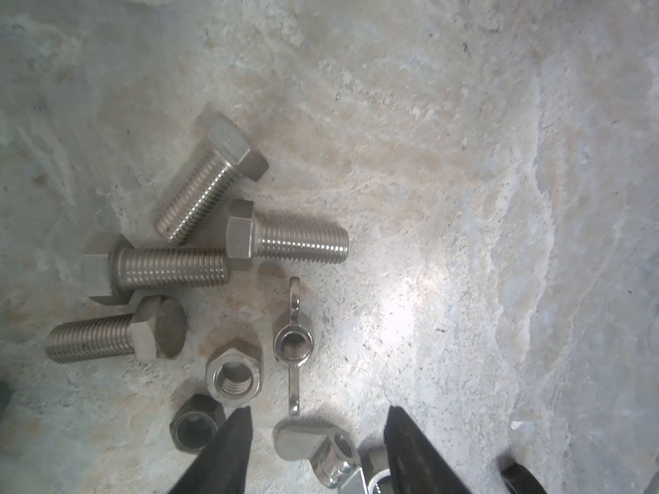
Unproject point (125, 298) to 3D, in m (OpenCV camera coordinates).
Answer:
(-0.078, 0.019, 0.102)

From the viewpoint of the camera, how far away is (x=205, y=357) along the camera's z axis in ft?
0.41

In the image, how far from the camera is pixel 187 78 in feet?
0.37

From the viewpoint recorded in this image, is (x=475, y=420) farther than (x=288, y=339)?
Yes

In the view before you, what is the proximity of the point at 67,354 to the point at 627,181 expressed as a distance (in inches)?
10.62

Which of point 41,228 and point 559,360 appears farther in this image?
point 559,360

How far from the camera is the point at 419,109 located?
128 mm

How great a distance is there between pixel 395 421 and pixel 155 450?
0.383 ft

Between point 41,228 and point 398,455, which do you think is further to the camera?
point 41,228

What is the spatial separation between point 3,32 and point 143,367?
132 mm

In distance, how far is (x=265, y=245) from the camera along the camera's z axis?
11.0 cm

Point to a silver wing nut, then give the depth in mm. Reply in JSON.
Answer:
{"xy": [314, 445], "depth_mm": 135}

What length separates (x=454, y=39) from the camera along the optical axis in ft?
0.42

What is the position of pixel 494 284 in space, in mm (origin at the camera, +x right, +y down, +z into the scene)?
(83, 18, 142)

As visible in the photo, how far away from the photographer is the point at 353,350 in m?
0.13

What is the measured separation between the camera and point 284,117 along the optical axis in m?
0.12

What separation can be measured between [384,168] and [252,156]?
5.9 centimetres

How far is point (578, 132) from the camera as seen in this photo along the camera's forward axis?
141 millimetres
